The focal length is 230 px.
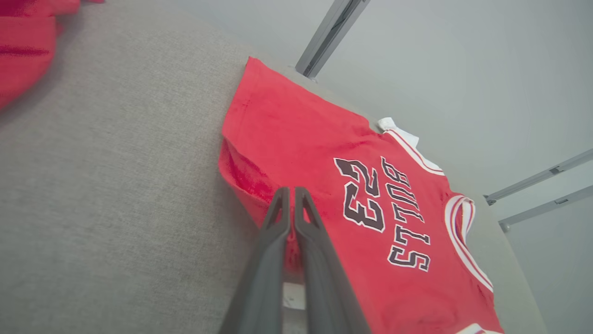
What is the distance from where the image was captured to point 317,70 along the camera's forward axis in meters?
0.683

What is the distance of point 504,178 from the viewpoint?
0.955 metres

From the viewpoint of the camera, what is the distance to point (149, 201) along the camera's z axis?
0.534ft

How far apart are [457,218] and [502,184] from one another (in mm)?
919

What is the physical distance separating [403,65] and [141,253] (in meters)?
0.743

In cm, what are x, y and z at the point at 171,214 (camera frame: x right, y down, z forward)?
(-9.2, 2.8, 16.6)

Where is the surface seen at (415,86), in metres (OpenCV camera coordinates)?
(0.365, -0.277, 0.692)

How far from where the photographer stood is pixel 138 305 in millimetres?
134

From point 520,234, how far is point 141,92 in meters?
1.350

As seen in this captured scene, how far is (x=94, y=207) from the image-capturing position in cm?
14.4

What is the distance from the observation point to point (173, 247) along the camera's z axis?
6.19 inches

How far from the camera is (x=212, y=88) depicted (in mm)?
252

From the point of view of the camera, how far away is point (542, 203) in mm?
892

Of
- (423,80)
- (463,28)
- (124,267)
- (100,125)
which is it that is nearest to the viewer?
(124,267)

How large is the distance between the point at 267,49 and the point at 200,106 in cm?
49.5

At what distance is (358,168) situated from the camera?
29.3 cm

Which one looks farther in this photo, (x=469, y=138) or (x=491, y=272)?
(x=469, y=138)

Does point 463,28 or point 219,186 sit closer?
point 219,186

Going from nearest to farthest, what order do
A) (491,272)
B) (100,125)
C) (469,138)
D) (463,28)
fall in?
(100,125)
(491,272)
(463,28)
(469,138)

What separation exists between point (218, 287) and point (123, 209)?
0.085 meters

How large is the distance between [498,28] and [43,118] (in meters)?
0.861

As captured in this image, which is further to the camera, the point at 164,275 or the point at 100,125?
the point at 100,125

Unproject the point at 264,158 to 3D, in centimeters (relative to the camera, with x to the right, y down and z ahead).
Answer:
(-3.2, -1.8, 22.7)
